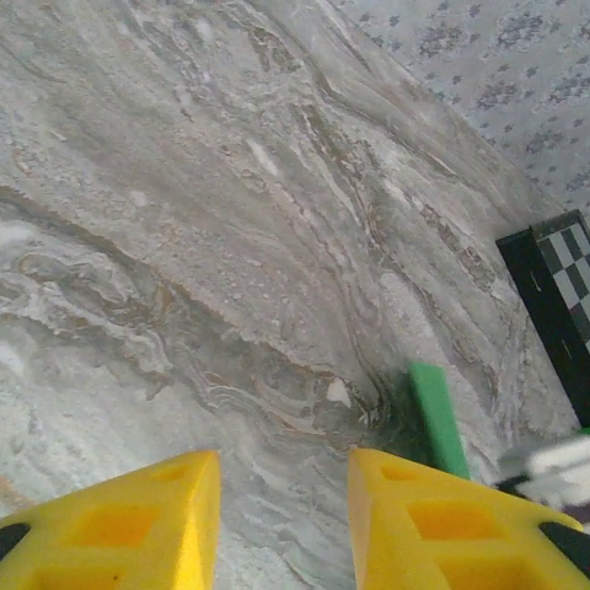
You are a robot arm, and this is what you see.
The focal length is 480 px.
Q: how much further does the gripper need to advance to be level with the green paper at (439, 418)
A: 212 mm
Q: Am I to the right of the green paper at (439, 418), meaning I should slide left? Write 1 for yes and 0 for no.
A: 0
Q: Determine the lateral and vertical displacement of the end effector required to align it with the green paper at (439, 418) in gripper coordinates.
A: right: 117 mm and down: 162 mm
